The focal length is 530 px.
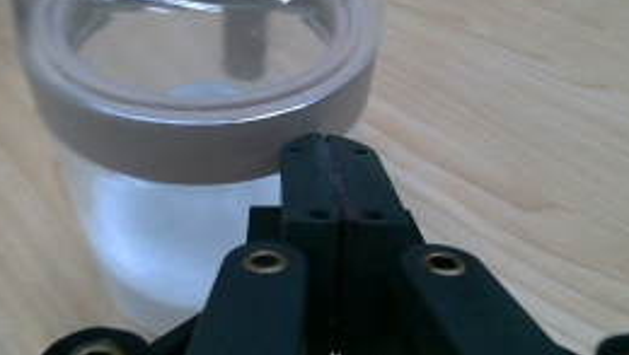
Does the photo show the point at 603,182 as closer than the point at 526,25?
Yes

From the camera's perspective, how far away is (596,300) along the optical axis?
186 mm

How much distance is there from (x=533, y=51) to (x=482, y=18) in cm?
3.8

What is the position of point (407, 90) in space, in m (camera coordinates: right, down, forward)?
(0.044, -0.042, 0.253)

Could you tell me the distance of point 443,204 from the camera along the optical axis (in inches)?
8.16

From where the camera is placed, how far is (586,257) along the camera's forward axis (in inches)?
7.79

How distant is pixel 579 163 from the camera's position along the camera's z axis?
9.14 inches

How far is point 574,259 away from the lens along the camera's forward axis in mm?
197

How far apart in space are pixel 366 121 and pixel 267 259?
166 millimetres

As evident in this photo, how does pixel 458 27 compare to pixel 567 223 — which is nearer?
pixel 567 223

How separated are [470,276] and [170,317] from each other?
109 millimetres

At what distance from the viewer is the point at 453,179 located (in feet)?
0.710

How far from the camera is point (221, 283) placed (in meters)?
0.069

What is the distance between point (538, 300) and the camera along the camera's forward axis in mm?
183

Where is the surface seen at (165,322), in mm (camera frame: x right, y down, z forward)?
(-45, 44, 157)

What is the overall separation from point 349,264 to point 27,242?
13.9cm

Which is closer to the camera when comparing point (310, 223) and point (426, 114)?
point (310, 223)
